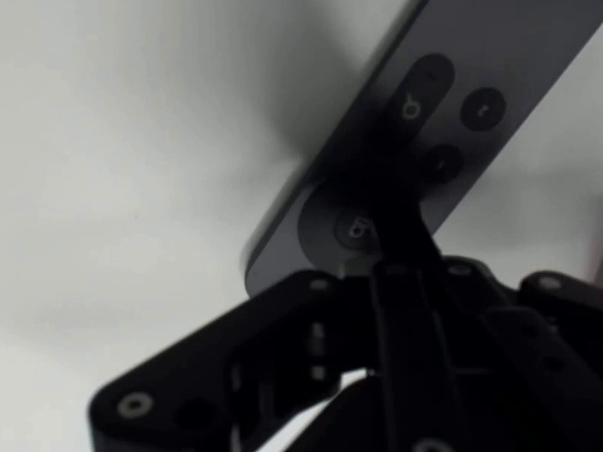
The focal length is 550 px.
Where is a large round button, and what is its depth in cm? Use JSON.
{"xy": [486, 106], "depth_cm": 16.2}
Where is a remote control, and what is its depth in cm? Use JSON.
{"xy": [516, 5], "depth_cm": 15.0}
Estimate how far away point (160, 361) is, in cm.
9.6
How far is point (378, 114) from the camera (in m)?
0.159
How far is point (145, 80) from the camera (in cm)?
15.2
